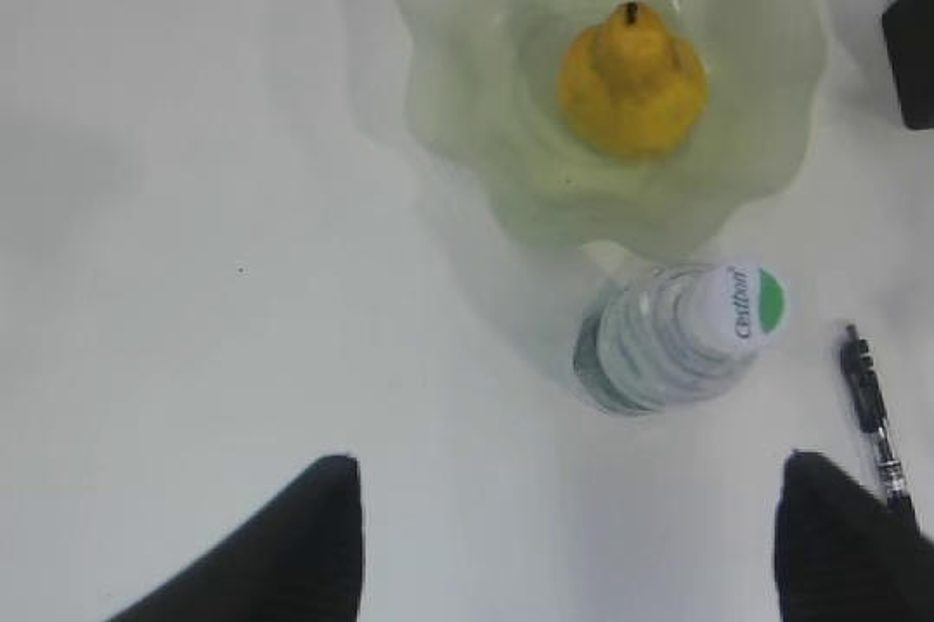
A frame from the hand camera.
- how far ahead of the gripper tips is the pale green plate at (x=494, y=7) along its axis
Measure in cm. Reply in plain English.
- Counting only the direction the gripper points, the pale green plate at (x=494, y=7) is ahead of the jaw tips by 38.3 centimetres.
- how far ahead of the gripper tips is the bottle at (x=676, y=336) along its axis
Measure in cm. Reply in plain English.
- Counting only the direction the gripper points, the bottle at (x=676, y=336) is ahead of the jaw tips by 17.4 centimetres.
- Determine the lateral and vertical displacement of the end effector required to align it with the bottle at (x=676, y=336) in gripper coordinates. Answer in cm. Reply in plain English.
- The sideways and vertical offset from the gripper's axis to the bottle at (x=676, y=336) is 3.9 centimetres to the right and 5.1 centimetres down.
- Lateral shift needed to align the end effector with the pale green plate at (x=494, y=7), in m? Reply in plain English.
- Laterally, the pale green plate at (x=494, y=7) lies away from the gripper tips by 0.038 metres to the left.
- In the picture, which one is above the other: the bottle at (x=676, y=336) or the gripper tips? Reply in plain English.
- In the picture, the bottle at (x=676, y=336) is above the gripper tips.
